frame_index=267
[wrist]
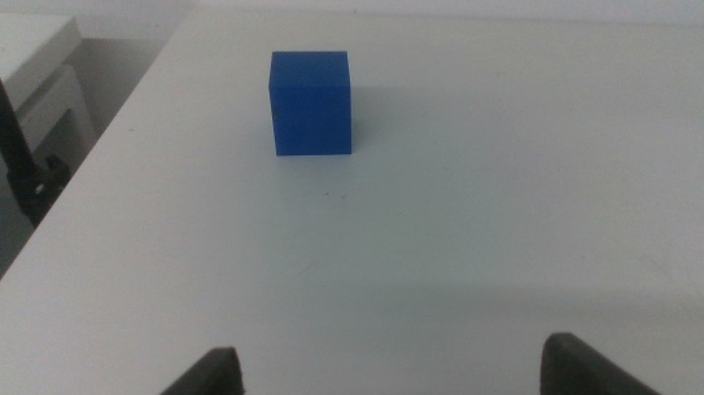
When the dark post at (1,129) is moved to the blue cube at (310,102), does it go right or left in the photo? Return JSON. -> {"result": "right"}
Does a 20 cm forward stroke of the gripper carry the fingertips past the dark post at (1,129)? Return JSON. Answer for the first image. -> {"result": false}
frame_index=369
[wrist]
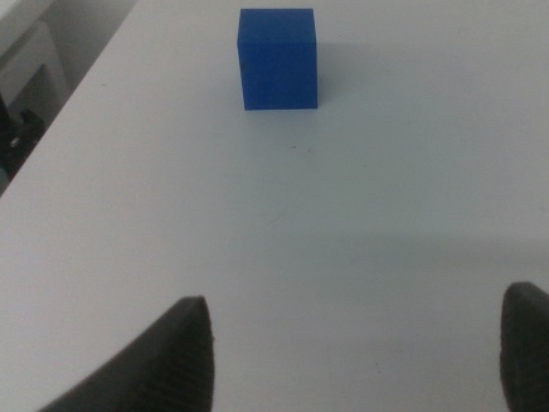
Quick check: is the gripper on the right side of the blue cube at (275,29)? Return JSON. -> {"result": true}
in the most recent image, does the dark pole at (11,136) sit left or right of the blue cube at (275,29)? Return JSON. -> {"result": "left"}
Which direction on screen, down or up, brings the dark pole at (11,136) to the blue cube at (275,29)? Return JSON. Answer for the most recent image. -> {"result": "up"}
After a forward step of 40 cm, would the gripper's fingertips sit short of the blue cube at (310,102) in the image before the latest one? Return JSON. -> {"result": false}
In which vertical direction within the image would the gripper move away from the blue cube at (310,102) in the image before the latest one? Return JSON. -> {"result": "down"}
